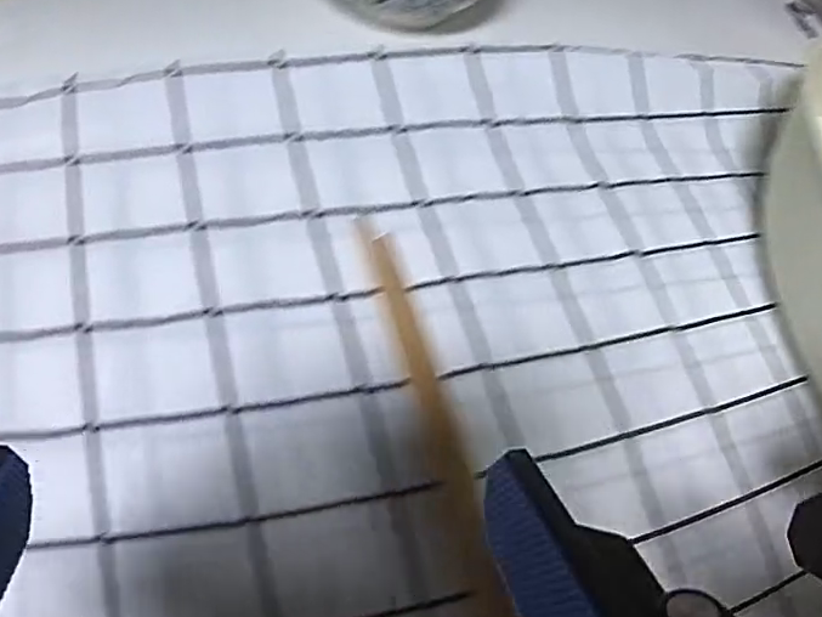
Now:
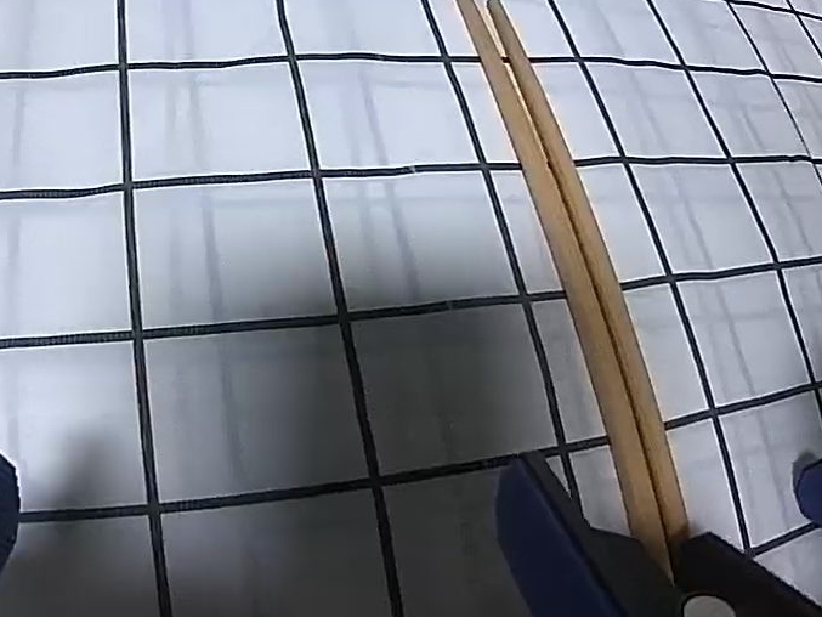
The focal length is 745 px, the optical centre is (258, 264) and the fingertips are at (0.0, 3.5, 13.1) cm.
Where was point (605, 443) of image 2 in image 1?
[454, 600]
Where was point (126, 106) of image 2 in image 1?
[87, 361]
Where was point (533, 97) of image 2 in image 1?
[410, 323]
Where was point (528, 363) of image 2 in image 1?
[391, 544]
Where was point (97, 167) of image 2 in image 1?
[69, 412]
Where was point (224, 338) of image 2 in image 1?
[167, 539]
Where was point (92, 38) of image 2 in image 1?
[58, 303]
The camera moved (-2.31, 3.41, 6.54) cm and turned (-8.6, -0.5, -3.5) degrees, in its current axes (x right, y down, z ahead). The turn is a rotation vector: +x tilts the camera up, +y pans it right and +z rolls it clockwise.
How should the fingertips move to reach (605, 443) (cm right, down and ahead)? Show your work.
In image 1: (454, 600)
Lens distortion: large, but it mostly cancels out here
With the camera's turn undone = (454, 600) rotated by (8.6, 0.5, 3.5) degrees = (434, 484)
Shift in x = 434 - 605 = -171 px
Pixels from centre = 434 - 258 = 176 px
Depth = (focal length · move right - pixels from centre · move ahead) / shift = (745 · (-2.31) - 176 · 6.54) / (-171) = (-1720.95 - 1151.04) / (-171) = -2871.99 / (-171) = 16.8 cm
Right of the camera ≈ 8.7 cm
Down from the camera ≈ 4.5 cm
Offset = (right, down, depth) - fingertips = (8.7, 4.5, 16.8) - (0.0, 3.5, 13.1) = (8.7, 1.0, 3.7) cm
Is that point where the fingertips would close? no
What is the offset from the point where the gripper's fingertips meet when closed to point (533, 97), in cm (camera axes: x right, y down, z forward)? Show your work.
In image 1: (410, 323)
Lens distortion: too large to triangulate
Depth ≈ 20.4 cm
Right of the camera ≈ 8.1 cm
Down from the camera ≈ -4.9 cm
Offset = (right, down, depth) - fingertips = (8.1, -4.9, 20.4) - (0.0, 3.5, 13.1) = (8.1, -8.4, 7.3) cm
Is that point where the fingertips would close? no
